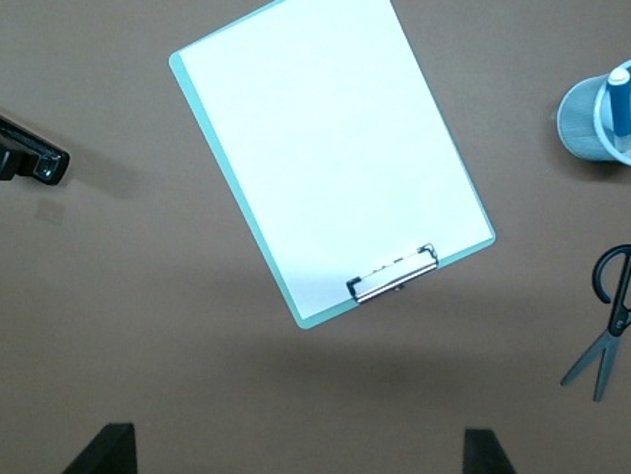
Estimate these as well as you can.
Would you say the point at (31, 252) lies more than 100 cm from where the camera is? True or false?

false

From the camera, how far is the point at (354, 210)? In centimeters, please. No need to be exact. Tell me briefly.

56 cm from the camera.

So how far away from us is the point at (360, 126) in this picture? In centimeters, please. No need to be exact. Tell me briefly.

Maybe 55 cm.

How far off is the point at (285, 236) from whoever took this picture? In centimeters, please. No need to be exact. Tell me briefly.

The camera is 57 cm from the point at (285, 236).

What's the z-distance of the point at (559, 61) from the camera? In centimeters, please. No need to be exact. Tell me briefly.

The depth is 53 cm.

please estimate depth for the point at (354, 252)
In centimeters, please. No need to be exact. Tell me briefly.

About 57 cm.

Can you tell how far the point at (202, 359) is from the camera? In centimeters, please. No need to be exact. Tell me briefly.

I'd say 60 cm.

